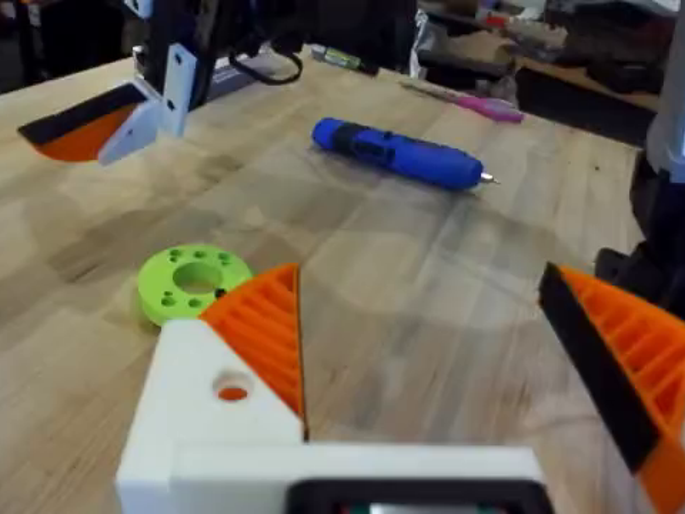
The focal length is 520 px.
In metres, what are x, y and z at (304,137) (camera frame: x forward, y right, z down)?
(0.672, -0.050, -0.154)

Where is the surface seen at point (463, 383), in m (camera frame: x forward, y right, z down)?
(0.388, 0.088, 0.093)

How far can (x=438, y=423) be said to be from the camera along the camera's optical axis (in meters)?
0.355

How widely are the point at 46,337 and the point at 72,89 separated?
449 millimetres

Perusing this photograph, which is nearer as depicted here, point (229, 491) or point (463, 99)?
point (229, 491)

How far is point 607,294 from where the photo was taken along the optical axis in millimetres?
154

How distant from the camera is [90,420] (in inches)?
11.76

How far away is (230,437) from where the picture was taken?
0.094m

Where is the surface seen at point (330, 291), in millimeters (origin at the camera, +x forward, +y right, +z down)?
(438, -11, 30)

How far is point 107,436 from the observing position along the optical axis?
294 millimetres

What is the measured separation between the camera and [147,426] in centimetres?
9.5

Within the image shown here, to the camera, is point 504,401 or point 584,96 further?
point 584,96

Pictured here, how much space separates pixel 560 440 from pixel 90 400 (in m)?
0.310

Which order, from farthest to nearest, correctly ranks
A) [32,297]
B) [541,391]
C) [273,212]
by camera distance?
[273,212], [541,391], [32,297]

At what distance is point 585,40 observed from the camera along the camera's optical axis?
1783 millimetres

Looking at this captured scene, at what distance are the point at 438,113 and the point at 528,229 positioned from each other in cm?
31.6

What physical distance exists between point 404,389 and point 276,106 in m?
0.498

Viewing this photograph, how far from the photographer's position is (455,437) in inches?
13.70

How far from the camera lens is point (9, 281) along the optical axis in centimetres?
37.1

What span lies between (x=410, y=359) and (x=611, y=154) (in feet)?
2.002

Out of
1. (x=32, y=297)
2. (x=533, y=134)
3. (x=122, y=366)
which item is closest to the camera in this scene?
(x=122, y=366)

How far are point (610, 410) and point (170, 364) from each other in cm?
10.8

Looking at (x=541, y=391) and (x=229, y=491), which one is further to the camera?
(x=541, y=391)
